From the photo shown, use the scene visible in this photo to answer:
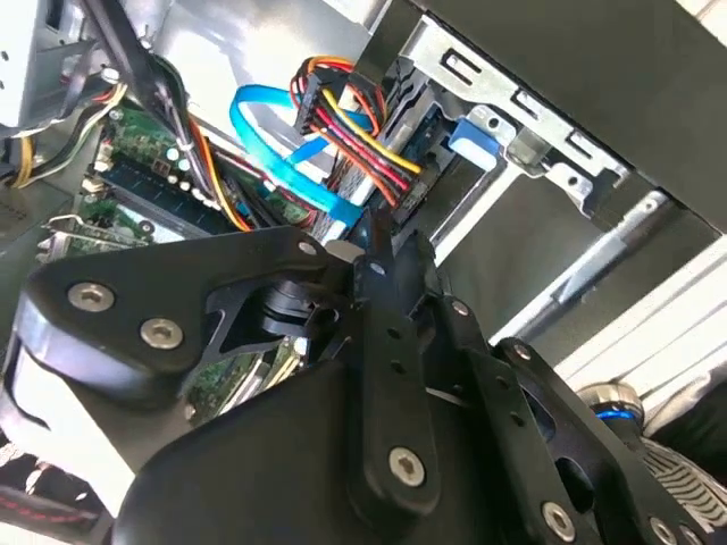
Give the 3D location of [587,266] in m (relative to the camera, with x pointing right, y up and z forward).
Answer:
(0.082, 0.001, 0.163)

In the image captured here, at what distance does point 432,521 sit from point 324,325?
57 mm

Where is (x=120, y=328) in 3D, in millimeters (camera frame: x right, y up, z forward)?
(-38, -9, 70)

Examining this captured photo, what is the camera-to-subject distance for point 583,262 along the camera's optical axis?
164 millimetres

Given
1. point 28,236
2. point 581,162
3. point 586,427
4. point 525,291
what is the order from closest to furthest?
1. point 586,427
2. point 581,162
3. point 525,291
4. point 28,236

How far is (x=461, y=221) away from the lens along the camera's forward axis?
17.1 cm

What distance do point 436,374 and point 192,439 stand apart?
0.065 meters

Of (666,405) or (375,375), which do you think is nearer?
(375,375)

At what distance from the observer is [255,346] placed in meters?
0.110

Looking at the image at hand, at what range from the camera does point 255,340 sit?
10.8 centimetres

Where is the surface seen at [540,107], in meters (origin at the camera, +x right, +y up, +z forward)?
(0.053, 0.048, 0.132)

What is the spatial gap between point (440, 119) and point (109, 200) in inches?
10.79

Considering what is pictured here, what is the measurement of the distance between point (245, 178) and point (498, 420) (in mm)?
228

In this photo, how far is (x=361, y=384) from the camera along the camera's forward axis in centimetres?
7.8

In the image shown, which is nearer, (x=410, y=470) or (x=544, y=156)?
(x=410, y=470)

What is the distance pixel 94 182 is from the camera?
308mm

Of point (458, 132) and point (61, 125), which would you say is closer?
point (458, 132)

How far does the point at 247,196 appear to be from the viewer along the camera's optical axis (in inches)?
10.59

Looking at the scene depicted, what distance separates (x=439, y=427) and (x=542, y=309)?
10.7 cm

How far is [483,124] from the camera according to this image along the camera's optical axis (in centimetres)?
14.7

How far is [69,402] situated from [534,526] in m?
0.072

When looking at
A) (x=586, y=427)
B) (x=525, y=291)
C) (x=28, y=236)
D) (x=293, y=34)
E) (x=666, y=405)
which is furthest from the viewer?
(x=666, y=405)

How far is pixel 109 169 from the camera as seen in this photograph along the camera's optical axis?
297 millimetres
